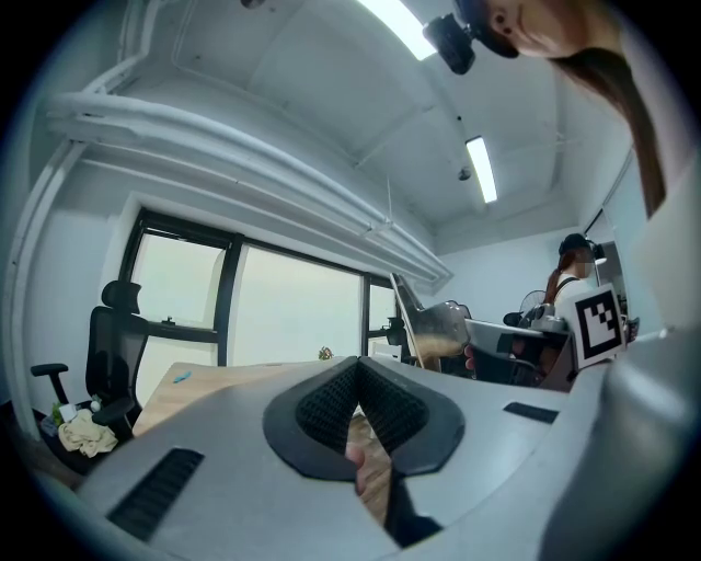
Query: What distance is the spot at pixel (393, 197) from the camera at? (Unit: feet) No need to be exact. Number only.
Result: 8
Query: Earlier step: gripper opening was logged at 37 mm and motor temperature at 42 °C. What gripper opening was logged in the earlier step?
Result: The gripper opening was logged at 37 mm.
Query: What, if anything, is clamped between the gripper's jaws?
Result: Nothing is clamped
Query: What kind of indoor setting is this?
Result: An office or workshop room
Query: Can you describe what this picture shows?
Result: A fisheye view past a gripper with black textured jaws shows a room with large windows, a wooden table, an office chair with a cloth on it, white ceiling pipes, and people wearing caps.
